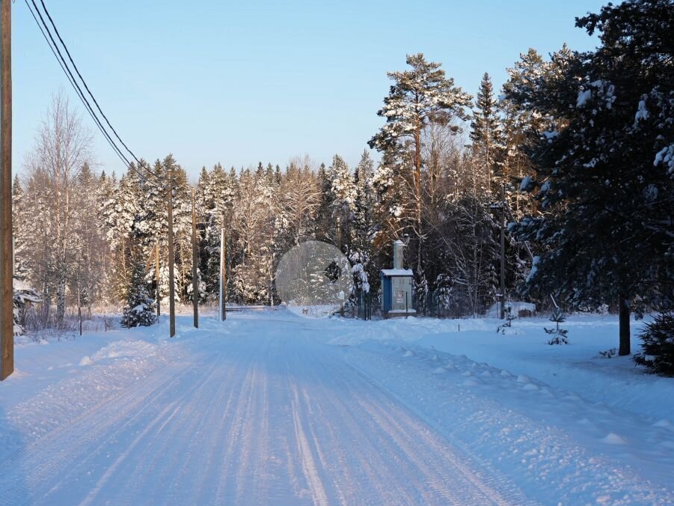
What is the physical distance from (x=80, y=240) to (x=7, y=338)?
2543 cm

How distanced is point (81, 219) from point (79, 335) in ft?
46.1

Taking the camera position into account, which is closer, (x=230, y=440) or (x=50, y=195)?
(x=230, y=440)

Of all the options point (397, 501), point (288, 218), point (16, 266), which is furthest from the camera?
point (288, 218)

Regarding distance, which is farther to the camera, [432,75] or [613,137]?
[432,75]

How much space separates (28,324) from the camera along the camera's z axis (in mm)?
26665

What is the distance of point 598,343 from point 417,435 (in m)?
14.6

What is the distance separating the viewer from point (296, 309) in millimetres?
61569

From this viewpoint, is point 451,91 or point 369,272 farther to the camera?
point 369,272

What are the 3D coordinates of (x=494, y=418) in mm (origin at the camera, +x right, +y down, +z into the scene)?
(2194, 2315, 8844)

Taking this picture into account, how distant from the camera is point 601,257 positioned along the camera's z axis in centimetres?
1320

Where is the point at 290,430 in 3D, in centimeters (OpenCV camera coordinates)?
(-61, 231, 805)

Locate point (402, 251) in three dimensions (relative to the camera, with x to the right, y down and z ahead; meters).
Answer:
(4.36, -0.08, 42.30)

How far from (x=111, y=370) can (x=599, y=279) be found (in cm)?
1095

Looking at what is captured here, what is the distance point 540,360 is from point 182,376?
9.23 metres

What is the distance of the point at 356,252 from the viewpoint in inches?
2193

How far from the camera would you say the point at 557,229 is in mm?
14492

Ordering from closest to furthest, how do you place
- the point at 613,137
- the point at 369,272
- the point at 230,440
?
the point at 230,440, the point at 613,137, the point at 369,272

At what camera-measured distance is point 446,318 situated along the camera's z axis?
37.0 metres

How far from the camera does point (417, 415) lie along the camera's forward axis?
940cm

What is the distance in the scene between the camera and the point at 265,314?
2175 inches

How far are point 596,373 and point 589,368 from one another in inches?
25.4

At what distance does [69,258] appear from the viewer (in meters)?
33.5
